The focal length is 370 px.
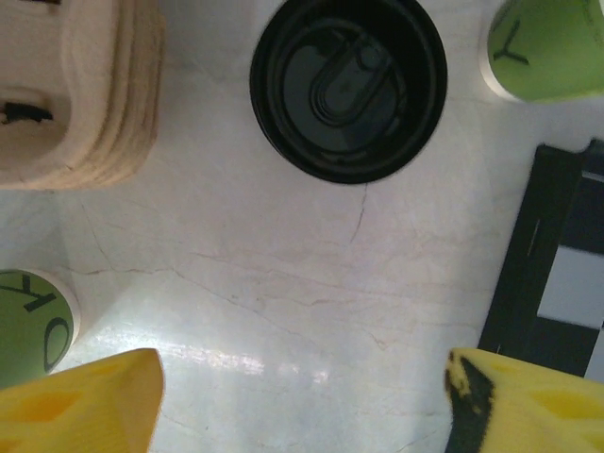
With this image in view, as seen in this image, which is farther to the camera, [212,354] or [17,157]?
[212,354]

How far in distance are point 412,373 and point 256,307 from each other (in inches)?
4.53

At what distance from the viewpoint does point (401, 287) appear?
240 millimetres

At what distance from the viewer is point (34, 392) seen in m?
0.071

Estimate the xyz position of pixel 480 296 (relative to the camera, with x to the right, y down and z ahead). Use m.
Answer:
(0.121, 0.046, 0.244)

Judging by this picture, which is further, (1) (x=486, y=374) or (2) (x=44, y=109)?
(2) (x=44, y=109)

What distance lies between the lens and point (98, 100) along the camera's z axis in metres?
0.121

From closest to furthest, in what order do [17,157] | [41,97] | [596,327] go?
[17,157]
[41,97]
[596,327]

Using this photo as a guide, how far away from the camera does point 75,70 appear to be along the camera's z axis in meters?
0.119

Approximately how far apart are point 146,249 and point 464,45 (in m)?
0.229

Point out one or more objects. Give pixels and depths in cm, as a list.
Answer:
- takeout coffee (347, 84): 18.4 cm

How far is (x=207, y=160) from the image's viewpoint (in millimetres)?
221

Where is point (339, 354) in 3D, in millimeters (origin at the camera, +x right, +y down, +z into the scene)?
(27, 83, 243)

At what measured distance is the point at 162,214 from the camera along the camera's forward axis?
224 mm

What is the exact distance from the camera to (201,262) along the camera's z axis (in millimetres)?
229

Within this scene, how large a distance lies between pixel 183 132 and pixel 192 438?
0.198 meters

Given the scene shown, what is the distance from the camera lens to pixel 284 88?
17.8 cm

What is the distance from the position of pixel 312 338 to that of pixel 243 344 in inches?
1.78
